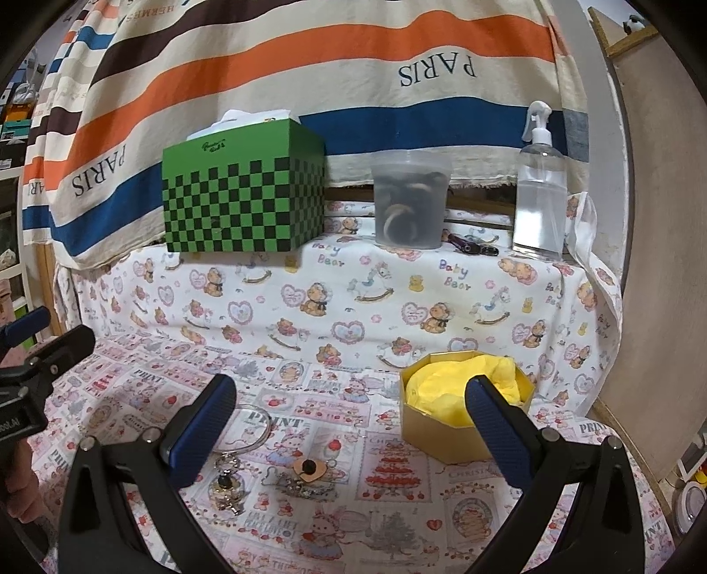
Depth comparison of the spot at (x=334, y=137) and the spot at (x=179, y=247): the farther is the spot at (x=334, y=137).
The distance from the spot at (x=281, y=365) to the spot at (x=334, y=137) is 0.302 meters.
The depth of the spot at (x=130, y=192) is 0.271 meters.
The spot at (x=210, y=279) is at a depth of 0.301 meters.
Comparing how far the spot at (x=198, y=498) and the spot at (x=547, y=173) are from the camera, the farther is the spot at (x=547, y=173).
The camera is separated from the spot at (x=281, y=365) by 0.308 meters.
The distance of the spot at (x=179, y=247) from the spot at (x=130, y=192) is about 0.148 meters.
